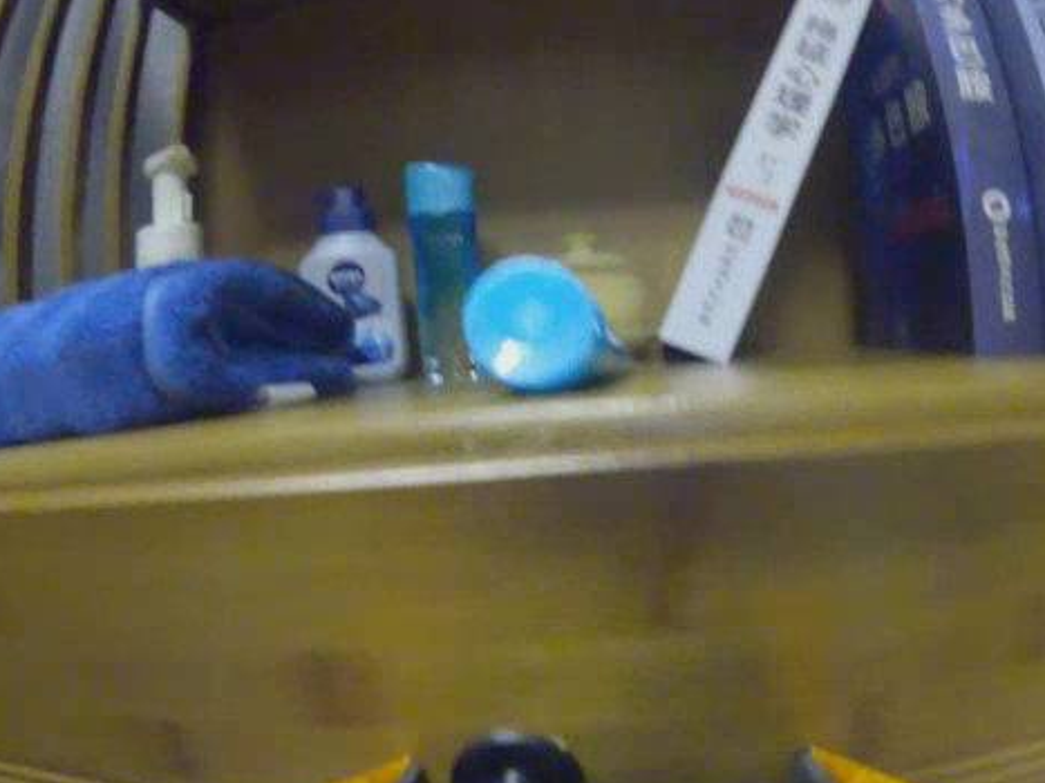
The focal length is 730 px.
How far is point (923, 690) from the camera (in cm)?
14.4
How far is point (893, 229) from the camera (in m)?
0.337
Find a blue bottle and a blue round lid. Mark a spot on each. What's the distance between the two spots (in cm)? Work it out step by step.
Blue bottle: at (441, 253), depth ≈ 37.9 cm
Blue round lid: at (535, 325), depth ≈ 16.9 cm
Difference across the image ≈ 13.2 cm
Depth difference = 37.9 − 16.9 = 21.0 cm
Distance = √(difference across the image² + depth difference²) = √(13.2² + 21.0²) = 24.8 cm
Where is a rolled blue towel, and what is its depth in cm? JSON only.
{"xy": [117, 350], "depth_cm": 18.5}
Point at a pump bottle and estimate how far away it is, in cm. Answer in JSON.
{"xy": [168, 209], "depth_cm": 34.7}
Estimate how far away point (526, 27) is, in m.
0.418
